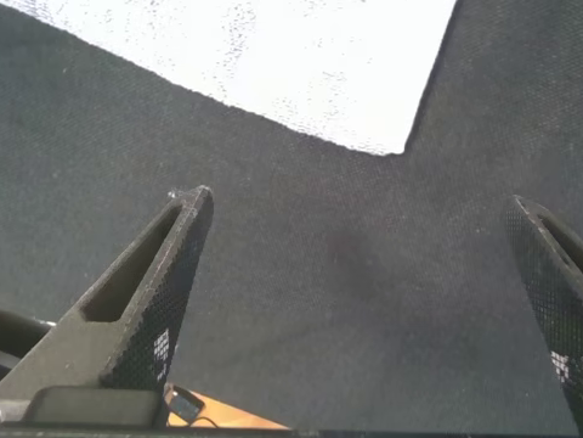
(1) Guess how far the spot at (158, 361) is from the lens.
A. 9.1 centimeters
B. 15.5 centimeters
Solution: A.
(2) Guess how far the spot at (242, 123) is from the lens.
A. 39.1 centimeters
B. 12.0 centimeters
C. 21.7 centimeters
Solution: C.
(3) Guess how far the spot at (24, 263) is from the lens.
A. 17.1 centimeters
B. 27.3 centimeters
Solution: B.
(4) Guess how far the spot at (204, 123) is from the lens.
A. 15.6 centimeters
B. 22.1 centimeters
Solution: B.
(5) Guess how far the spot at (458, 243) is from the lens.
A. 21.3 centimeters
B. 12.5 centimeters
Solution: A.
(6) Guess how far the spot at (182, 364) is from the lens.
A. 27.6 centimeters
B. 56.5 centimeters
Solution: A.
